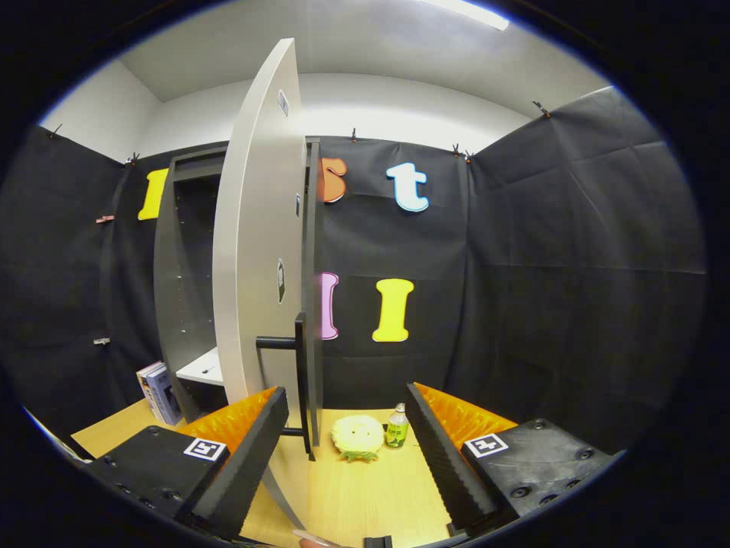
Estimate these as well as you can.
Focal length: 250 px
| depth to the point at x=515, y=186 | 82.8 cm |
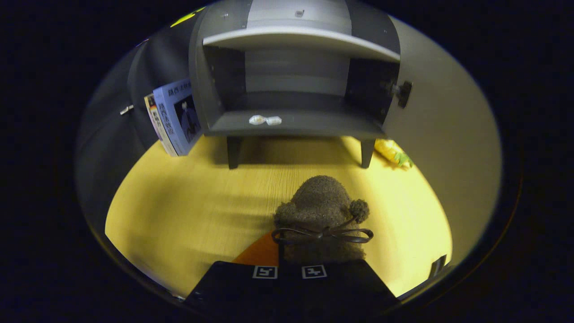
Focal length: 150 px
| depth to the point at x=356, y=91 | 35.1 cm |
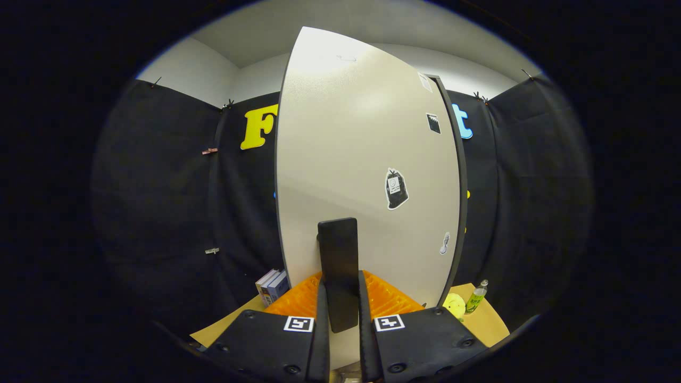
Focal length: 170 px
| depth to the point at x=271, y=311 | 7.3 cm |
